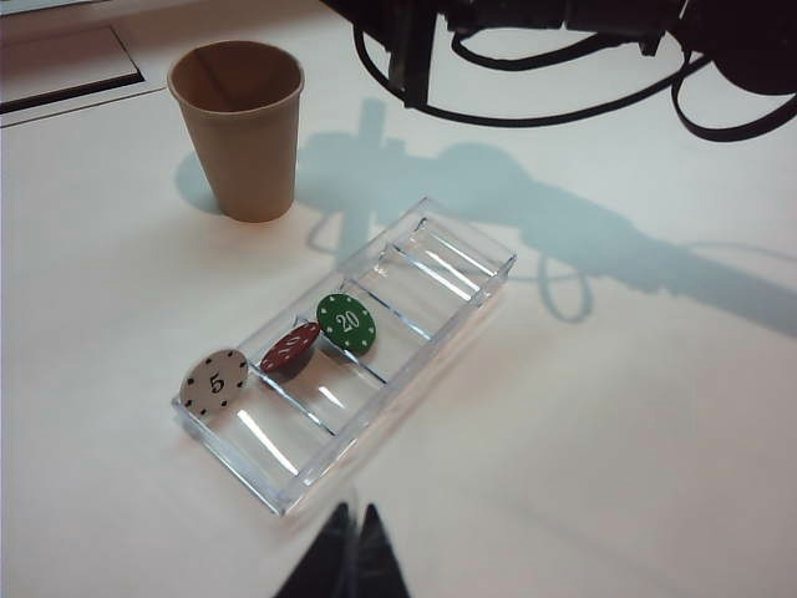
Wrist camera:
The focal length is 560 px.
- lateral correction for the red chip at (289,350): left
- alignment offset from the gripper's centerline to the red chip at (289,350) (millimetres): 56 left, 88 down
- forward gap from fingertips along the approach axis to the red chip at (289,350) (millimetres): 183
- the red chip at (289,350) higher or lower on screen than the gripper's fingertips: higher
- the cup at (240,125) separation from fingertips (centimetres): 26.7
